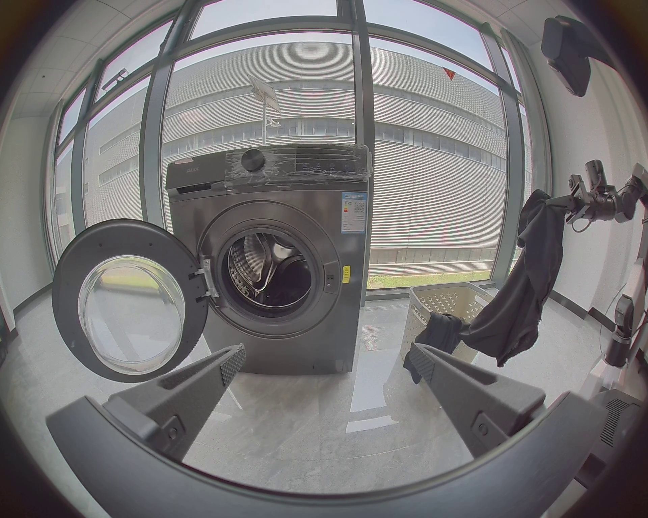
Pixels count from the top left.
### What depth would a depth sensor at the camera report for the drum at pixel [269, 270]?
80.4 centimetres

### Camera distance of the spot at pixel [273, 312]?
61.1 centimetres

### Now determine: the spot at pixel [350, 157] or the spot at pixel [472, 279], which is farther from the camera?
The spot at pixel [472, 279]

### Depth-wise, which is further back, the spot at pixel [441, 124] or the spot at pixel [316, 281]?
The spot at pixel [441, 124]

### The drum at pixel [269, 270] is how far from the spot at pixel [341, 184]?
53.7 centimetres

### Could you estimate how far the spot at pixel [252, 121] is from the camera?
89.0 centimetres

